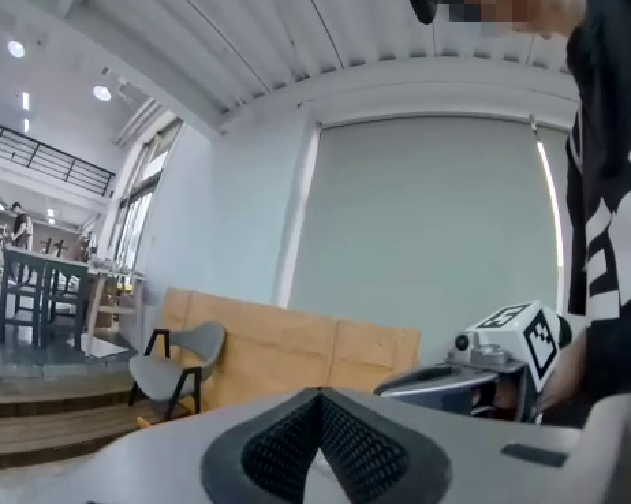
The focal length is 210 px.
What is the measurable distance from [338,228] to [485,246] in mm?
935

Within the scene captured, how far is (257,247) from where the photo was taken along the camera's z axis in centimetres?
140.9

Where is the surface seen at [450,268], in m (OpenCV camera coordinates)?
(0.779, 0.076, 1.073)

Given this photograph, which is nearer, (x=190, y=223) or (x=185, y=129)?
(x=190, y=223)

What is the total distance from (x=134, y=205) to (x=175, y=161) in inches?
90.92

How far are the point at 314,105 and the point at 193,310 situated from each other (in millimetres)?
1957

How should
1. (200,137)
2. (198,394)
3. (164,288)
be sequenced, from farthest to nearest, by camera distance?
(200,137) > (164,288) > (198,394)

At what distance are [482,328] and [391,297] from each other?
3.402ft

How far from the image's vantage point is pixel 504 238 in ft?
3.25

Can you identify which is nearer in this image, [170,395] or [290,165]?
[170,395]

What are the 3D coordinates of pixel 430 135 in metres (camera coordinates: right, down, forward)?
(0.847, -0.891, 1.361)

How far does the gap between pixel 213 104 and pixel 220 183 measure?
98.1 cm

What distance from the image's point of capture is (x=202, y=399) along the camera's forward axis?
114.9 cm

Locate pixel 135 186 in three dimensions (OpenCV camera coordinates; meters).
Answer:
(-3.932, -1.587, 3.712)

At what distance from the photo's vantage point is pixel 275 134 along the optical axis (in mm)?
1707

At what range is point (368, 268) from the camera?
1255mm

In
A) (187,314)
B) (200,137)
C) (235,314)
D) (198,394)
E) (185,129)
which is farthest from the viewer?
(185,129)

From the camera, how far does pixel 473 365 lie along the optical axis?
14.8cm

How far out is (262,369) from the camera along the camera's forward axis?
1.08 m

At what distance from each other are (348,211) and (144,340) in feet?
7.00

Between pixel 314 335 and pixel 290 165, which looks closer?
pixel 314 335

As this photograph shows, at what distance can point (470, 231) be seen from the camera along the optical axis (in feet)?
3.56

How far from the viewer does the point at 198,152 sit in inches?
87.44
